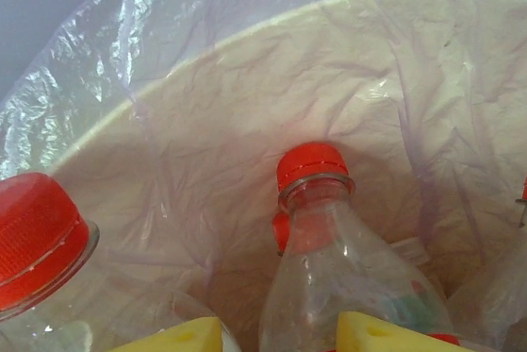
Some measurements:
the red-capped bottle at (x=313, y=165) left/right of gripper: Right
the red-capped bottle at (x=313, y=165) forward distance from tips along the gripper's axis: 6.3 centimeters
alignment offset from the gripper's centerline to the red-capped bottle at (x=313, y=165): Right by 1.4 centimeters, then up by 2.1 centimeters
